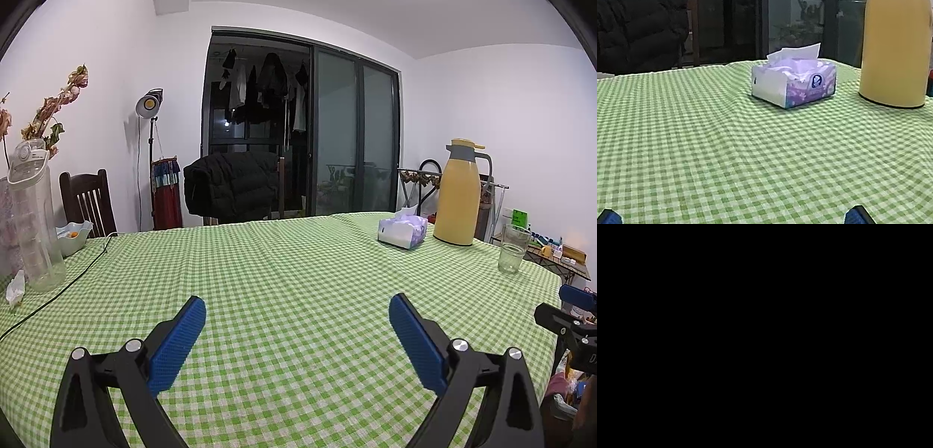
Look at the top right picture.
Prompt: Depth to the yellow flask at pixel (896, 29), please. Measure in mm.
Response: 459 millimetres

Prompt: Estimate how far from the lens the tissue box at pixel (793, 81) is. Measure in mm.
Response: 479 millimetres

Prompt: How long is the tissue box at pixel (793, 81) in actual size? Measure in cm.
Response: 15.6 centimetres

